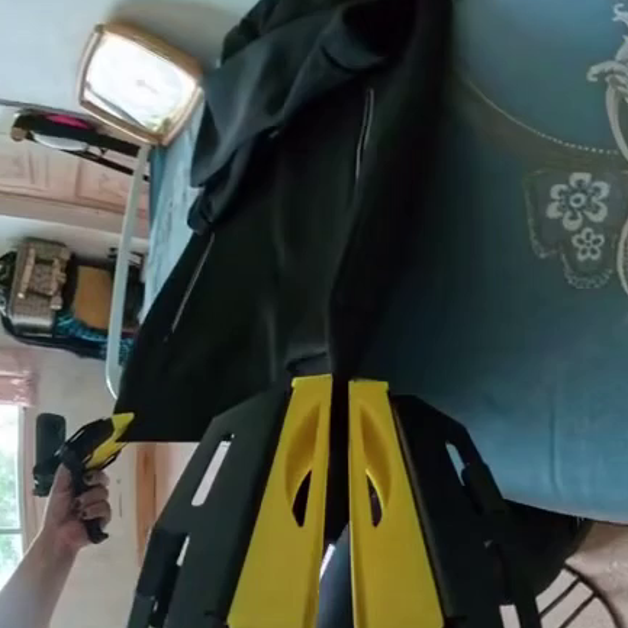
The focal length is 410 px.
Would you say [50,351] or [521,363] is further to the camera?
[50,351]

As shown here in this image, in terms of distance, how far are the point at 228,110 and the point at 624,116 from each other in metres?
0.658

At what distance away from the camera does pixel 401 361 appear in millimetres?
325

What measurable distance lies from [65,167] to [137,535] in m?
3.225

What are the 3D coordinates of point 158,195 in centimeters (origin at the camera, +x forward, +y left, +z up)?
(140.0, 55.5, 44.1)

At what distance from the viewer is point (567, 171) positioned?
0.239 metres

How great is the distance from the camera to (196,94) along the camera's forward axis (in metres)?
1.162

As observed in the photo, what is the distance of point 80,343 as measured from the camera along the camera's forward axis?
2.764 metres

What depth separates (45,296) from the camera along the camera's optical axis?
7.890ft

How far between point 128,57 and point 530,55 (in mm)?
1225

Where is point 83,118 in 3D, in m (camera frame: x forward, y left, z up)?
(1.413, 0.913, 0.814)

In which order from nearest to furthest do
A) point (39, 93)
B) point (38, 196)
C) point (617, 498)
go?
point (617, 498) < point (39, 93) < point (38, 196)

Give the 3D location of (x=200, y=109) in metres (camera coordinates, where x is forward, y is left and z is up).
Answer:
(1.169, 0.347, 0.637)

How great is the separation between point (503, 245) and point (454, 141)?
11.8 cm

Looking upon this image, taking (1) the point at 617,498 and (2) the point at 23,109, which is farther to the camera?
(2) the point at 23,109

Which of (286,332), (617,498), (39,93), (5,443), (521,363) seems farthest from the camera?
(5,443)

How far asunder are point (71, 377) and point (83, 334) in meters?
0.786

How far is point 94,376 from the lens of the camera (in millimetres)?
3301

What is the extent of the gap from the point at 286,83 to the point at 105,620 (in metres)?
4.400

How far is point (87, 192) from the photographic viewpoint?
2169 millimetres

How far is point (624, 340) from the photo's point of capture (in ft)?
0.613

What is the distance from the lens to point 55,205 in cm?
226.6

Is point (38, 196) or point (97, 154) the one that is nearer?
point (97, 154)
